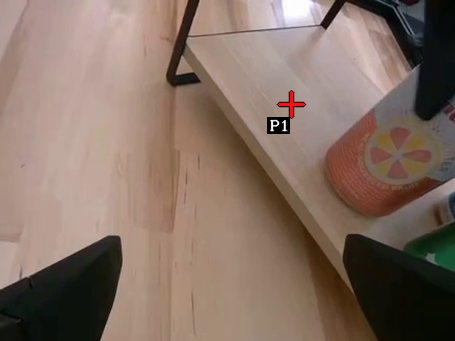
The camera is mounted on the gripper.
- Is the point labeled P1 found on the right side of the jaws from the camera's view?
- Yes
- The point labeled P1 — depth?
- Close to 28.4 cm.
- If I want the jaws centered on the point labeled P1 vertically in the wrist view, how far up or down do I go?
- Approximately 2.2 cm up.
